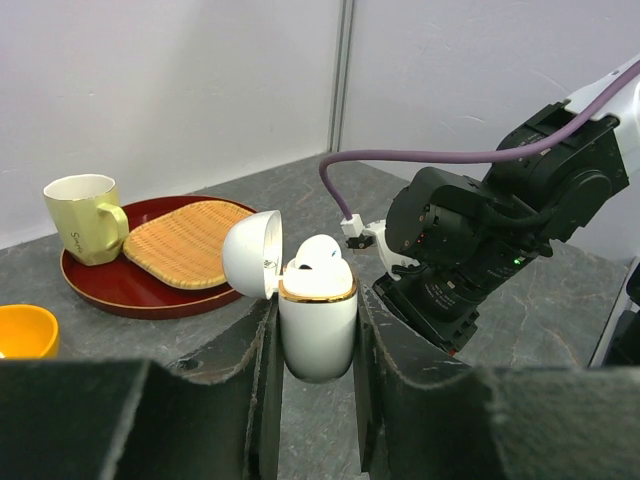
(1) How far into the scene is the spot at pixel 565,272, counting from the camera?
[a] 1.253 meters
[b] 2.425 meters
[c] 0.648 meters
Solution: [c]
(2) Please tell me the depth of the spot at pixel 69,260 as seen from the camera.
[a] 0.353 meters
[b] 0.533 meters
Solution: [b]
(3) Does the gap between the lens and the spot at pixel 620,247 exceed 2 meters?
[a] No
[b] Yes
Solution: [a]
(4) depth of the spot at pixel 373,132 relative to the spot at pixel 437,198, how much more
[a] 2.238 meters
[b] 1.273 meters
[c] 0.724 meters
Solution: [c]
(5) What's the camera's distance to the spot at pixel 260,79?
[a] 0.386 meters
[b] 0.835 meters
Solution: [b]
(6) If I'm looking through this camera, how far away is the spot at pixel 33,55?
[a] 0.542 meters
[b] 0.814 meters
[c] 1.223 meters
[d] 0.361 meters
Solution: [a]
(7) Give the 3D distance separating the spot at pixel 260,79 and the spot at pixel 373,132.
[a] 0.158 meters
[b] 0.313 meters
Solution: [b]
